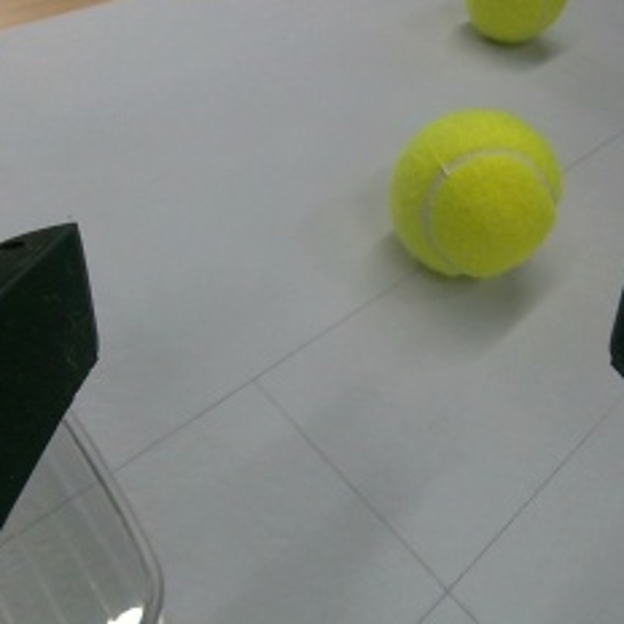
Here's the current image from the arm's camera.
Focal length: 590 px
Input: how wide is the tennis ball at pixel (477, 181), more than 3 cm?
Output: Yes.
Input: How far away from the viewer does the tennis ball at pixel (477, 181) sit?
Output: The depth is 20.4 cm.
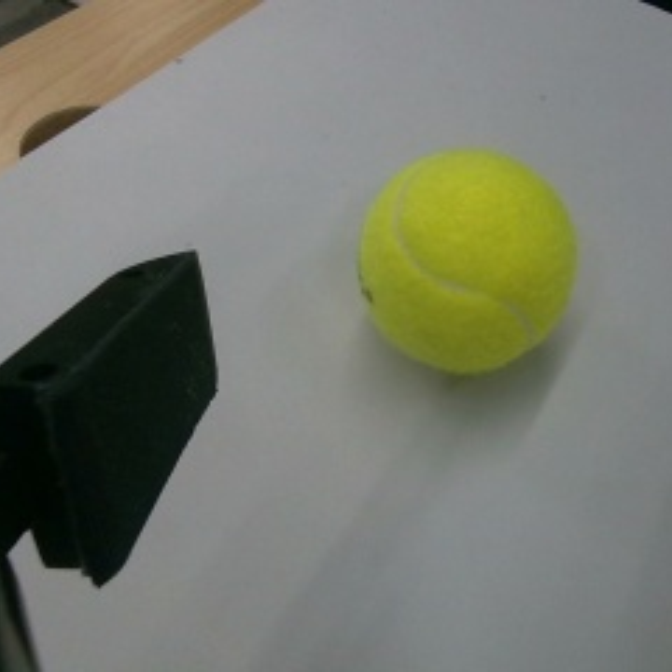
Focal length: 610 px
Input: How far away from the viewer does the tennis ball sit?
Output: The depth is 15.8 cm.
